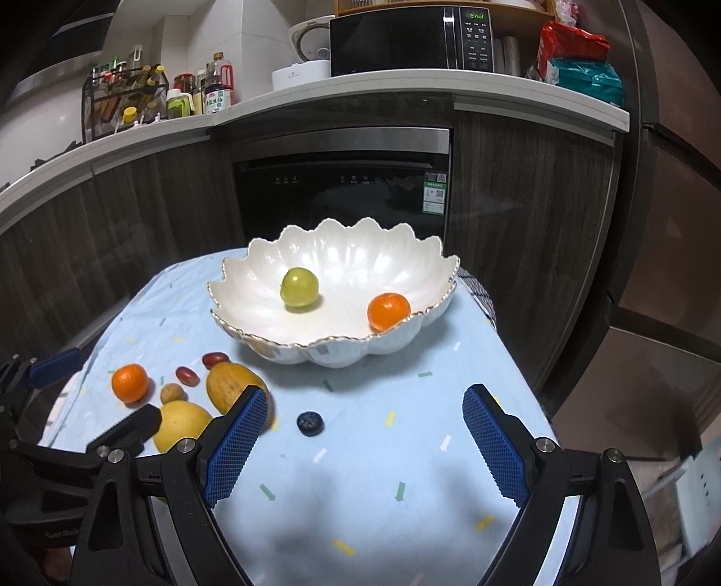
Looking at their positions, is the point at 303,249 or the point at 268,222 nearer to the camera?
the point at 303,249

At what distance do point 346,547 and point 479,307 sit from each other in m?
0.29

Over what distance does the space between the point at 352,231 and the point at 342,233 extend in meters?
0.02

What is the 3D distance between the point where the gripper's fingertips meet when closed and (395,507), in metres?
0.10

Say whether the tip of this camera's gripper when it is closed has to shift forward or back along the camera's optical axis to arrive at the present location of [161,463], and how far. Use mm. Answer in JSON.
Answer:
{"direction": "back", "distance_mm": 72}

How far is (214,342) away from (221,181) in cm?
61.9

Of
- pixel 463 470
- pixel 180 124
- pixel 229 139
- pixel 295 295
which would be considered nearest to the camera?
pixel 463 470

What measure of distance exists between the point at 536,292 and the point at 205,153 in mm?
906

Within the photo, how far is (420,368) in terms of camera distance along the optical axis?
0.840ft

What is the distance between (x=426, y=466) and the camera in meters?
0.18

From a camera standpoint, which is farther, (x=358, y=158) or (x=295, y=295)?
(x=358, y=158)

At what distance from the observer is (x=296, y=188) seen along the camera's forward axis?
61.8 centimetres

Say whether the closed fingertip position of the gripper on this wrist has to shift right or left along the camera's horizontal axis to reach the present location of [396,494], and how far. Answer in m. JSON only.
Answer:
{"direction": "right", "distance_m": 0.021}

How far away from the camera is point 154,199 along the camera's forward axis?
50.1cm

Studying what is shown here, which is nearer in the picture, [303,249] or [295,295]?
[295,295]

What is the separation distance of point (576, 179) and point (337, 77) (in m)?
0.49

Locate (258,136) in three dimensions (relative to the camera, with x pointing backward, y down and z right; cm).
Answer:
(-57.1, -44.2, -27.0)

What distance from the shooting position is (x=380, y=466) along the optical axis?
0.589ft

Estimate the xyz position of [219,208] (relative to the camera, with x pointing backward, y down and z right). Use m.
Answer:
(-0.707, -0.301, -0.432)

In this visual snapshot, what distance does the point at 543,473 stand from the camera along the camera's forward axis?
0.06 metres

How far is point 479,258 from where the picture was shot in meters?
0.53

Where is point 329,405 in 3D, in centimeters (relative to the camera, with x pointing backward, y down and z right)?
(-22.9, 8.2, -3.0)

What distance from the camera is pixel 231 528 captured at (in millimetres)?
131

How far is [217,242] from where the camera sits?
737mm

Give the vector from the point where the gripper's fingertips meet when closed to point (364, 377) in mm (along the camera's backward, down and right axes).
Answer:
(-124, 26, -1)

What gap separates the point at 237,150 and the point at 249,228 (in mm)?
242

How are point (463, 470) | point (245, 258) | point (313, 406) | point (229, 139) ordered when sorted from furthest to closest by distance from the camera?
point (229, 139) > point (245, 258) > point (313, 406) > point (463, 470)
